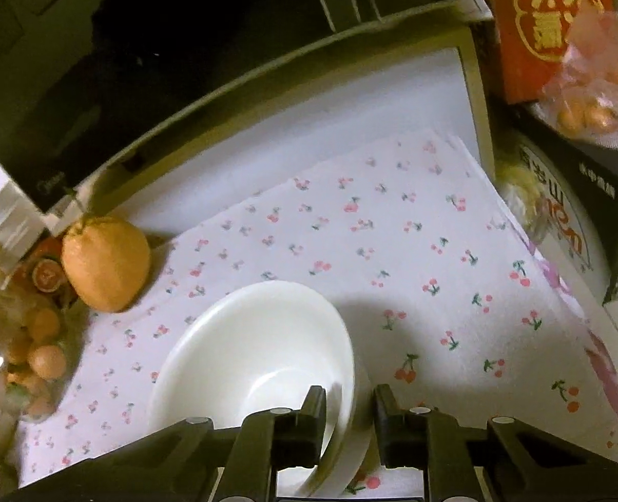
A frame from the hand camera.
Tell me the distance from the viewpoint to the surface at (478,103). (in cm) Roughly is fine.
Approx. 36 centimetres
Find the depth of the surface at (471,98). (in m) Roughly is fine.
Approx. 0.35 metres
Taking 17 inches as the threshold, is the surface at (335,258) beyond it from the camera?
Nope
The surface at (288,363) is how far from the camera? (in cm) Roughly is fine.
Approx. 18 centimetres
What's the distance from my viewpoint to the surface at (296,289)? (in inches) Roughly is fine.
Approx. 6 inches
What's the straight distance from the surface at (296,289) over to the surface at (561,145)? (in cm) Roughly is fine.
Approx. 43 centimetres
